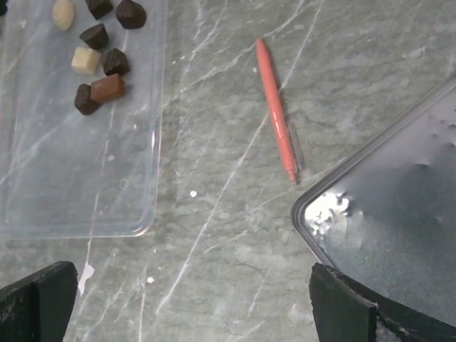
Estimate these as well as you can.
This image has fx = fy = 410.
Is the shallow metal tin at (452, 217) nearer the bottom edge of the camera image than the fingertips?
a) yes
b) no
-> b
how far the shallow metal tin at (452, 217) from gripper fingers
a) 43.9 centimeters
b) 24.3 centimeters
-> b
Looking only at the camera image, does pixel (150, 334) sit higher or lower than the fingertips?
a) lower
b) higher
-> a
